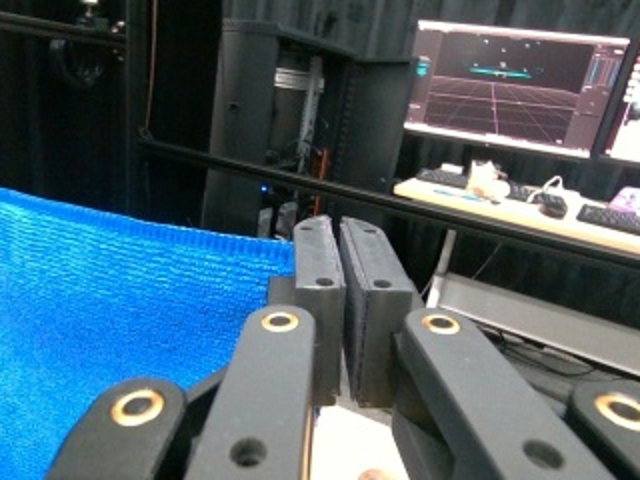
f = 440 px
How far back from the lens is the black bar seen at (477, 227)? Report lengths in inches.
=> 39.6in
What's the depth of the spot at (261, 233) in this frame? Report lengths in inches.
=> 72.9in
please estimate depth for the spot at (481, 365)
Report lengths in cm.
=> 6.3cm
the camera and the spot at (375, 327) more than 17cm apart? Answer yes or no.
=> No
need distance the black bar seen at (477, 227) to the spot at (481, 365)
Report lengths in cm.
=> 99.9cm
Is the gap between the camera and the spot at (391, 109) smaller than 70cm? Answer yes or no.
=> No
